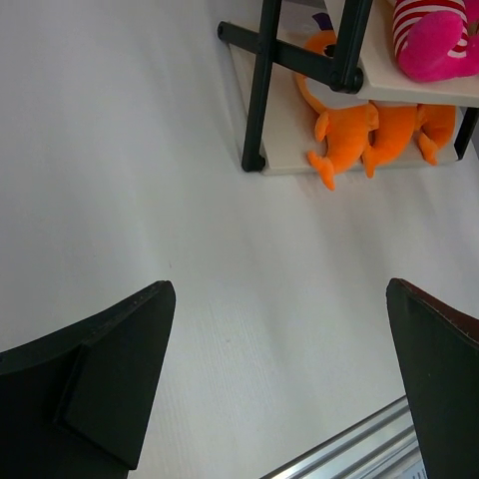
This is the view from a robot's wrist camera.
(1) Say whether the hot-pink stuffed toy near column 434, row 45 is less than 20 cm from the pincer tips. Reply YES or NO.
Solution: NO.
